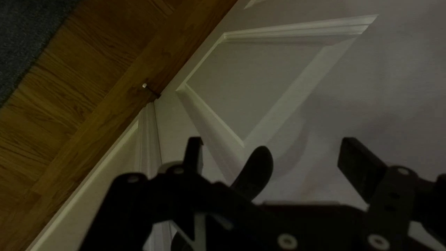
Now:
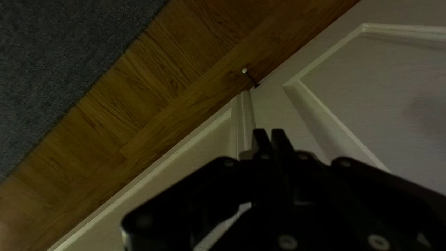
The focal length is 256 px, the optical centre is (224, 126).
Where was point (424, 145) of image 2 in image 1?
[238, 99]
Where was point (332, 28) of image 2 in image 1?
[208, 39]
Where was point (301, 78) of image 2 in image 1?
[187, 82]
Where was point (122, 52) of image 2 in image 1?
[14, 87]
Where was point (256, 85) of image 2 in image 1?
[158, 96]
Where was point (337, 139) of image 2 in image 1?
[202, 114]
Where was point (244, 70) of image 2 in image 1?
[144, 85]
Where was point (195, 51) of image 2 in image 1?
[93, 74]
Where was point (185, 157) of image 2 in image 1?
[103, 173]
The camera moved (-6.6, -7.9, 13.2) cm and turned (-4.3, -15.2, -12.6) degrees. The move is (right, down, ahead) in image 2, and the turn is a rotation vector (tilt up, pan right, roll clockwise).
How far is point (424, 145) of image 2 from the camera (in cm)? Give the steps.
Same point in image 1: (238, 99)
Lens distortion: small
With the camera's turn undone = (238, 99) rotated by (4.3, 15.2, 12.6) degrees = (317, 89)
Disparity in x = 317 − 424 = -107 px
Pixels from centre = 317 − 224 = 93 px
Depth = (focal length × move right − pixels from centre × move ahead) / disparity = (256 × (-6.6) − 93 × 13.2) / (-107) = (-1689.6 − 1227.6) / (-107) = -2917.2 / (-107) = 27.3 cm
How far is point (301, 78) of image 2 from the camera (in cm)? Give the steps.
Same point in image 1: (187, 82)
Lens distortion: small
With the camera's turn undone = (187, 82) rotated by (4.3, 15.2, 12.6) degrees = (268, 62)
Disparity in x = 268 − 301 = -33 px
Pixels from centre = 268 − 224 = 44 px
Depth = (focal length × move right − pixels from centre × move ahead) / disparity = (256 × (-6.6) − 44 × 13.2) / (-33) = (-1689.6 − 580.8) / (-33) = -2270.4 / (-33) = 68.8 cm
